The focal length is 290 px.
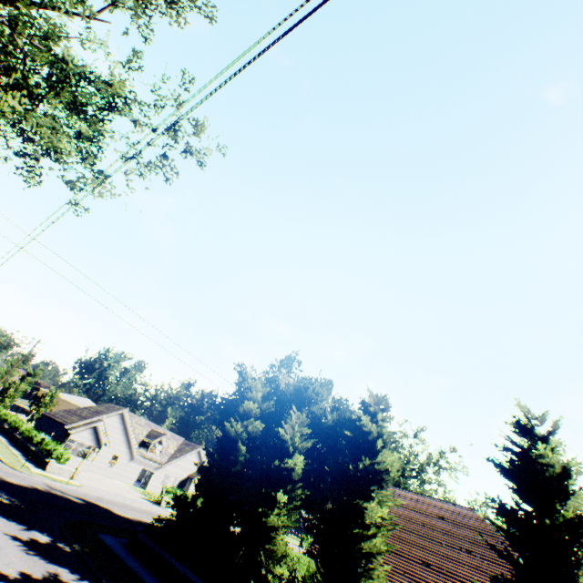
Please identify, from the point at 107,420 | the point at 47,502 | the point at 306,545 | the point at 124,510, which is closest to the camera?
the point at 47,502

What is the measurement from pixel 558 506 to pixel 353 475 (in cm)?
688

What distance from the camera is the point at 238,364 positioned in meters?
24.8

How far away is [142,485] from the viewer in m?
40.3

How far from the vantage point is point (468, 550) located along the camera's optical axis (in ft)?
44.9

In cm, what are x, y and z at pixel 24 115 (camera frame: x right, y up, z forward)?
(-1168, 770, 1273)

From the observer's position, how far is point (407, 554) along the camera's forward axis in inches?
540

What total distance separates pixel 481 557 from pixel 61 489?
2774cm

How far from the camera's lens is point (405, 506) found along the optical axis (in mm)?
17047

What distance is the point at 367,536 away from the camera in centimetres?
1173

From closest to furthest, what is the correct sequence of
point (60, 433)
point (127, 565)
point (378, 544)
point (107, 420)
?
point (378, 544) → point (127, 565) → point (60, 433) → point (107, 420)

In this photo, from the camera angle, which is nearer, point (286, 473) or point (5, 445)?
point (286, 473)

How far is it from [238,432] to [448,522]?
1241 centimetres

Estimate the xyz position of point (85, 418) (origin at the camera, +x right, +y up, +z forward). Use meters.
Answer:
(-25.88, -15.94, 36.56)

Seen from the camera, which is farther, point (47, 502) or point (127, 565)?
point (47, 502)

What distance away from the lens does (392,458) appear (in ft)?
46.0

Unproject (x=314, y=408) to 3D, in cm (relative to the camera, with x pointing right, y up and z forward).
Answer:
(174, -875, 2178)

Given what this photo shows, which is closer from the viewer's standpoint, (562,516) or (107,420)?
(562,516)

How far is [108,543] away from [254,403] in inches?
397

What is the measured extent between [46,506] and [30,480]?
5.88m

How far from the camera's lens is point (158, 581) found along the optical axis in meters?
13.2

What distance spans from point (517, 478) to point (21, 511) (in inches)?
886

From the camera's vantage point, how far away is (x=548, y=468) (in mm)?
10422
